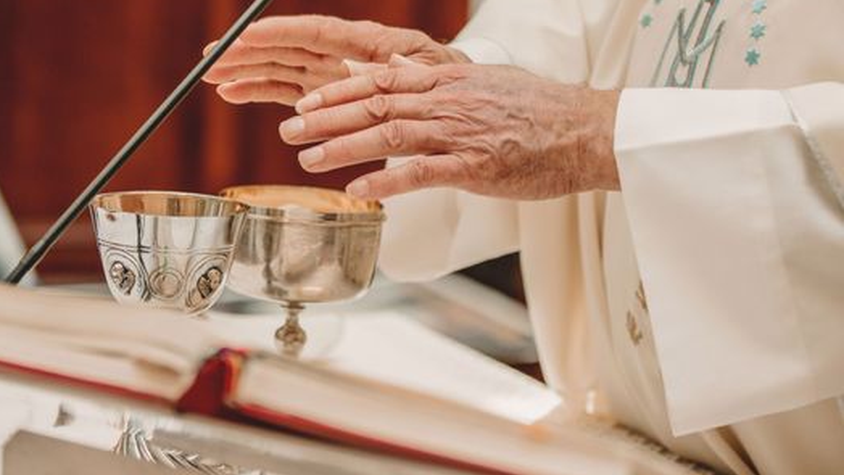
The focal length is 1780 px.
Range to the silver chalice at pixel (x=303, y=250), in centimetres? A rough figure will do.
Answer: It's roughly 119 cm from the lens.
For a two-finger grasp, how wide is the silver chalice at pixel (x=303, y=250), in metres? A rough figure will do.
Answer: It measures about 0.11 m.
